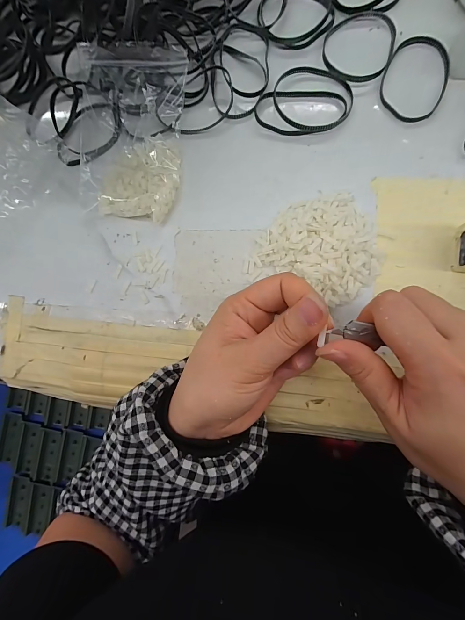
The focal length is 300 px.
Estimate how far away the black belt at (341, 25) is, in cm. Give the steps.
Edge pixels: (322, 45), (394, 45)
True span ≈ 5.8 cm
Span in the image = 394 - 322 = 72 px
Depth = focal length × true span / span in the image = 300 × 5.8 / 72 = 24.2 cm
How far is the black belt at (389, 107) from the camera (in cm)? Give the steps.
Edge pixels: (414, 36), (414, 123)
True span ≈ 6.8 cm
Span in the image = 123 - 36 = 87 px
Depth = focal length × true span / span in the image = 300 × 6.8 / 87 = 23.4 cm
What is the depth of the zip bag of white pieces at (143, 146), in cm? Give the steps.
Edge pixels: (135, 43), (123, 217)
True span ≈ 15.2 cm
Span in the image = √((135 - 123)² + (217 - 43)²) = 174 px
Depth = focal length × true span / span in the image = 300 × 15.2 / 174 = 26.2 cm
